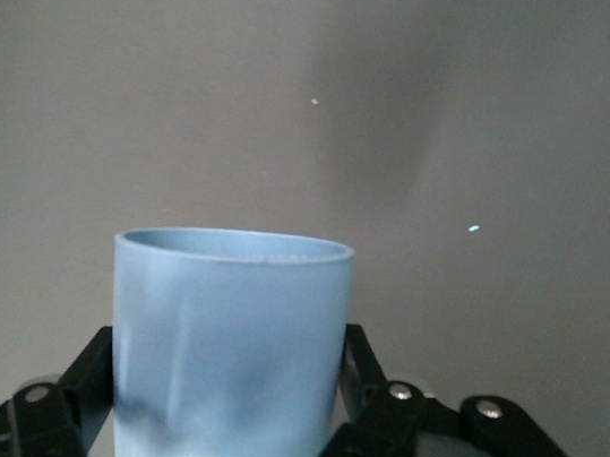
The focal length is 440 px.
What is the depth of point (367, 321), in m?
0.356
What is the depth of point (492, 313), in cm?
34.9
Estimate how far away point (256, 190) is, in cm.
34.1
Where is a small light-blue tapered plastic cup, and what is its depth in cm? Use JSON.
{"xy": [229, 327], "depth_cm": 10.9}
